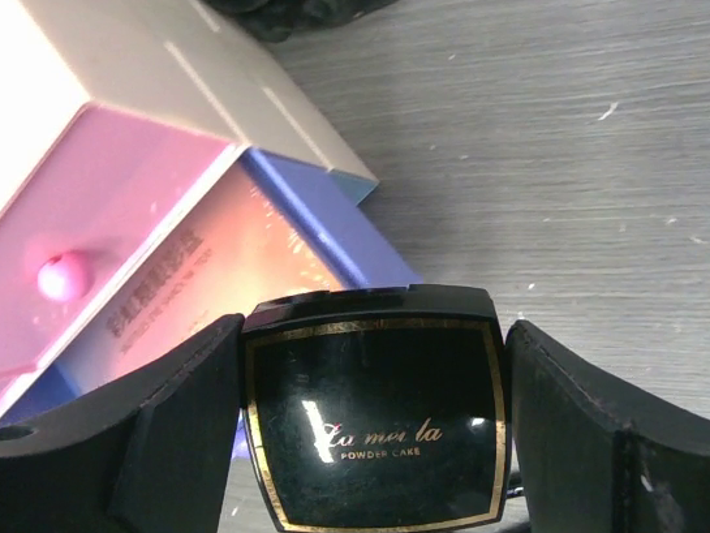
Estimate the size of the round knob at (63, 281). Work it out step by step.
Real span: about 1.7 cm
Endpoints: (59, 255), (67, 301)
Apparent span = sqrt((67 - 59)^2 + (301 - 255)^2) = 47 px
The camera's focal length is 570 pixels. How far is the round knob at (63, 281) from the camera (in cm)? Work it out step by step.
Distance = focal length * real span / apparent span = 570 * 1.7 / 47 = 20.6 cm
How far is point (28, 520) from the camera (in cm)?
5.5
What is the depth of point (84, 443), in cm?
6.5
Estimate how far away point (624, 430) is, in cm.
7.2
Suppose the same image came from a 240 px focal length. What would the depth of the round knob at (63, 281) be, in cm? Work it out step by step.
Distance = focal length * real span / apparent span = 240 * 1.7 / 47 = 8.7 cm
